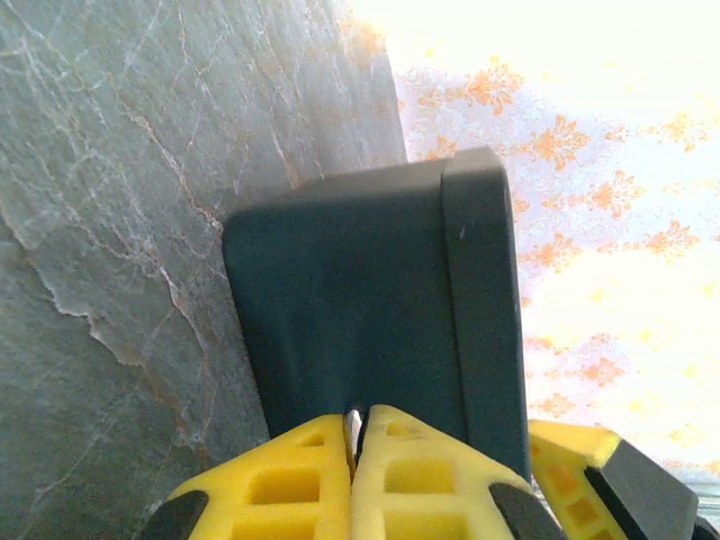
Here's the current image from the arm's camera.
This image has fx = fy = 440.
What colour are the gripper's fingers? Yellow
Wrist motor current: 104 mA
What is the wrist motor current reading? 104 mA
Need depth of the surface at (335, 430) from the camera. approx. 8.2 cm
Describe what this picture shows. A gripper is reaching toward a dark, box-like object with a raised rim, which rests against a grey-green marbled surface beside a pale background with an orange floral pattern.
